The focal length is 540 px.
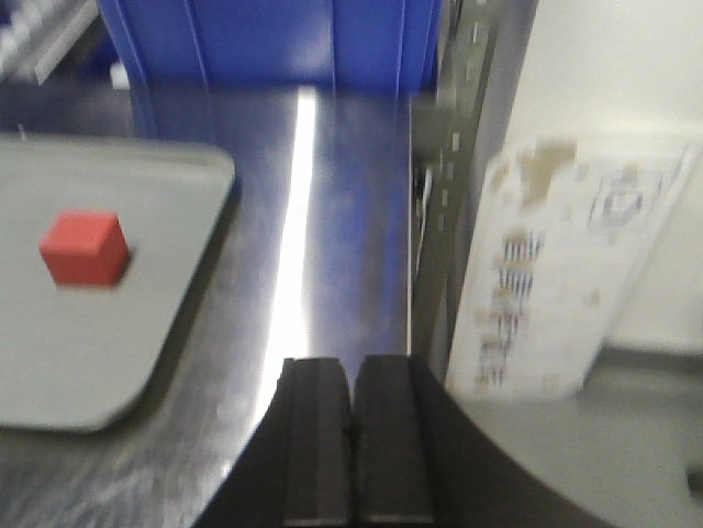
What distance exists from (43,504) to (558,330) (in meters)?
1.03

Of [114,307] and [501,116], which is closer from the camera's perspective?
[114,307]

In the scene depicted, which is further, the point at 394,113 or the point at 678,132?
the point at 678,132

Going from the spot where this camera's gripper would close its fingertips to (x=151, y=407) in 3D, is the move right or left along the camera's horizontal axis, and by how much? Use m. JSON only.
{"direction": "left", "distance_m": 0.106}

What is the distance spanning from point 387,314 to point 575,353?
3.153 ft

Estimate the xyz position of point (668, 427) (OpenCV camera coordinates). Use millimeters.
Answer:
(688, 397, 1193)

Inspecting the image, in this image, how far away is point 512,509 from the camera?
70mm

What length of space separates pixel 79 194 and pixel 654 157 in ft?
2.64

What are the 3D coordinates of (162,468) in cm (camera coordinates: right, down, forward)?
(-9.2, 11.0, 27.1)

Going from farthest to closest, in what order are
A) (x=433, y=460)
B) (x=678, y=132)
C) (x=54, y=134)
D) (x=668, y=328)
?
(x=668, y=328)
(x=678, y=132)
(x=54, y=134)
(x=433, y=460)

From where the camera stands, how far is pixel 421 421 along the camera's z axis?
91mm

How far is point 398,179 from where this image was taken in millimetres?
447

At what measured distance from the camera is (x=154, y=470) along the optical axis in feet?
0.89

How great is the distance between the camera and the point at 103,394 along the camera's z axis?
29.5 cm

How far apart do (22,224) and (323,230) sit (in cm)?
21.7

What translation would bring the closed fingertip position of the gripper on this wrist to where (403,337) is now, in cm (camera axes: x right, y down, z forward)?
(3.2, 2.6, 21.1)

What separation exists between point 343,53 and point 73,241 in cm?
32.6

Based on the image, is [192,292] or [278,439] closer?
[278,439]

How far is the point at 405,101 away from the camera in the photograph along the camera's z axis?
1.789 ft

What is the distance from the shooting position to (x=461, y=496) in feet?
0.24

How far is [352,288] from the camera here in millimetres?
359

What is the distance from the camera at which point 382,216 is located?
0.41 m

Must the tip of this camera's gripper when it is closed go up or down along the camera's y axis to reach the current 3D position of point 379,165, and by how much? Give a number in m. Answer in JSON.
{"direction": "up", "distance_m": 0.097}

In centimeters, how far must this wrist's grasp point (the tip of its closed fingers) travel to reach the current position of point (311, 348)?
20.8

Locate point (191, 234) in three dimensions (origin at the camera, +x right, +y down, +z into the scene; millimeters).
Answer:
(-113, -7, 391)

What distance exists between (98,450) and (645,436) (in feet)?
4.00

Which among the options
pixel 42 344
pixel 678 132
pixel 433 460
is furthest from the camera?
pixel 678 132
